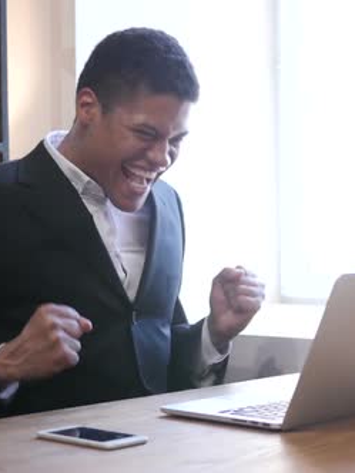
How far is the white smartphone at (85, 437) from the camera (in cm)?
134.6
